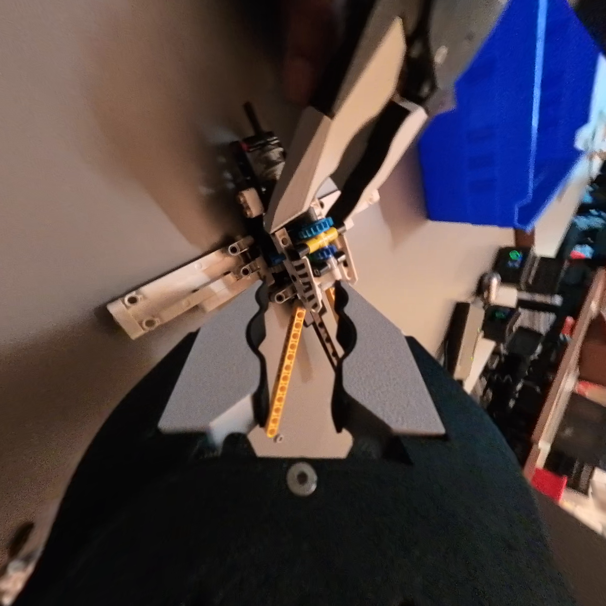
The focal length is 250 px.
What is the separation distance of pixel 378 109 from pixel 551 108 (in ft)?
1.230

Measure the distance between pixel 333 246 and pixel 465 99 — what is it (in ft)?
0.669

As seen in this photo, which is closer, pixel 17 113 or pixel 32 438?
pixel 17 113

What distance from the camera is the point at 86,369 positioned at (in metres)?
0.145

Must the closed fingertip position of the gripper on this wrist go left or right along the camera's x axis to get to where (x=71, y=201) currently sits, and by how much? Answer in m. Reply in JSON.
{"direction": "left", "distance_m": 0.116}

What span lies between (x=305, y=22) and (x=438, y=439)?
7.01 inches

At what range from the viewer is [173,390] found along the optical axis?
0.072 m

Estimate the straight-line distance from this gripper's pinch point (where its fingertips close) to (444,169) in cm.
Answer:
23.5

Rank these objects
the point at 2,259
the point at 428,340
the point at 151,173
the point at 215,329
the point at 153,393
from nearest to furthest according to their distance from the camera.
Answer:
the point at 153,393, the point at 215,329, the point at 2,259, the point at 151,173, the point at 428,340

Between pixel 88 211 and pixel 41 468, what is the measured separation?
14.4 centimetres

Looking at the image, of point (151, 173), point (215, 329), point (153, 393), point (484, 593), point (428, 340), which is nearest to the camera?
point (484, 593)

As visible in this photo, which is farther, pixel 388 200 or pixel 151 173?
pixel 388 200

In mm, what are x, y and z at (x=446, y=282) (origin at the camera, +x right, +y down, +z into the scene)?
(223, -32, 395)

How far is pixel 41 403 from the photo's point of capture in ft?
0.447

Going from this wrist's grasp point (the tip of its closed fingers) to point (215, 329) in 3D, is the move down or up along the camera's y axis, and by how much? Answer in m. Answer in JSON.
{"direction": "down", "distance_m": 0.024}

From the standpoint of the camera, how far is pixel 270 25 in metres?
0.166

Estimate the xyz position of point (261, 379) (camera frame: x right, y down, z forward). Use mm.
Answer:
(-12, 23, 75)

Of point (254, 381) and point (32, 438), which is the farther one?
point (32, 438)

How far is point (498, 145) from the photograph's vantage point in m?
0.227

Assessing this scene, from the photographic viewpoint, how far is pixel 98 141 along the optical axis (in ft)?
0.421

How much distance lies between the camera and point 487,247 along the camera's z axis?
46.6cm

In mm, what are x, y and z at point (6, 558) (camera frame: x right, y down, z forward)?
(-164, 141, 140)

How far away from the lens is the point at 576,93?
0.998 feet

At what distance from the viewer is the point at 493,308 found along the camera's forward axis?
1.714 feet

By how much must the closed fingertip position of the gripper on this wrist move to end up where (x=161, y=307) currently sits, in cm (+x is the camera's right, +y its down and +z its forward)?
(-8.8, 1.7, 0.5)

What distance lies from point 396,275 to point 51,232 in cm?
30.2
